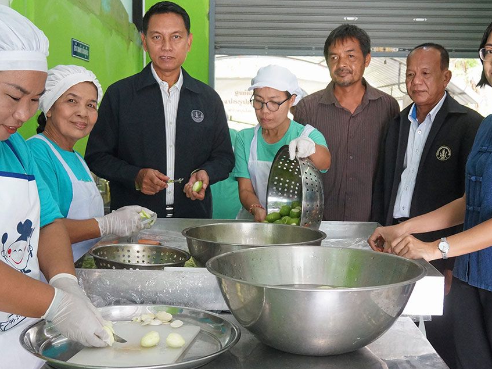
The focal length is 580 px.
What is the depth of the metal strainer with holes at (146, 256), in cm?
185.2
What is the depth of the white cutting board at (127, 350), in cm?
111.3
